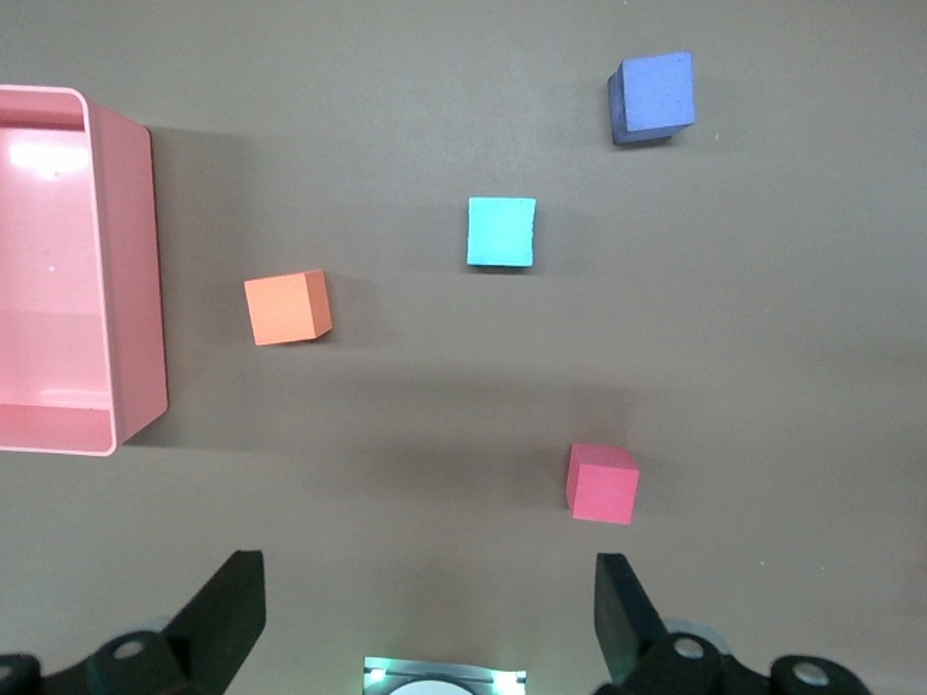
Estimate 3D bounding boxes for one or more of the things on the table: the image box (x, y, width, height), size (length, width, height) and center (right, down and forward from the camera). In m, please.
1. blue cube: [608, 52, 87, 93], [0.065, 0.065, 0.062], [0.165, -0.220, 0.505] m
2. orange cube: [245, 269, 87, 77], [0.068, 0.063, 0.057], [-0.167, -0.042, 0.560] m
3. pink cube: [566, 443, 73, 81], [0.067, 0.066, 0.055], [0.137, 0.136, 0.579] m

